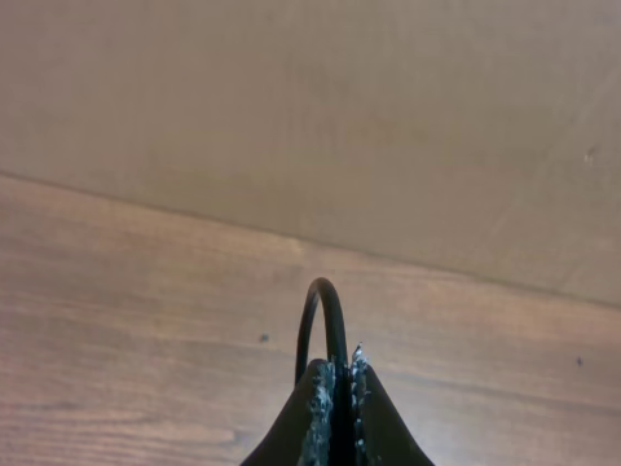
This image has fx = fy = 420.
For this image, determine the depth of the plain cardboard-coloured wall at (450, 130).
Around 42.8 cm.
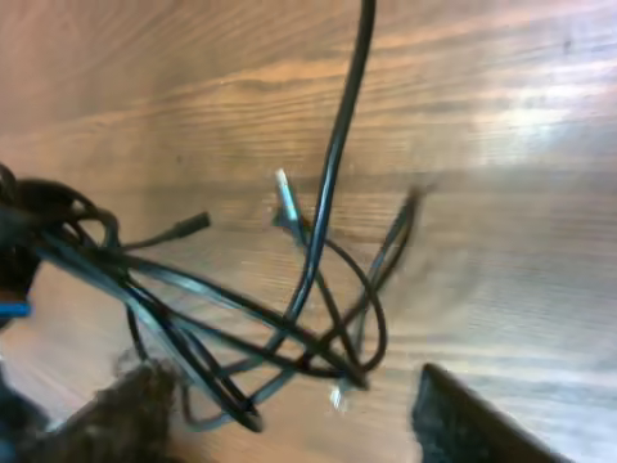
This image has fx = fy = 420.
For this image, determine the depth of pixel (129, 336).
Around 44.8 cm.
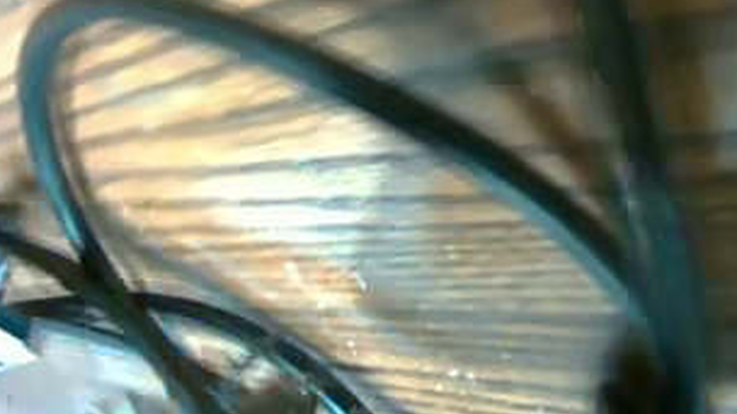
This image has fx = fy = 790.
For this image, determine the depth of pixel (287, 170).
Around 9.9 cm.
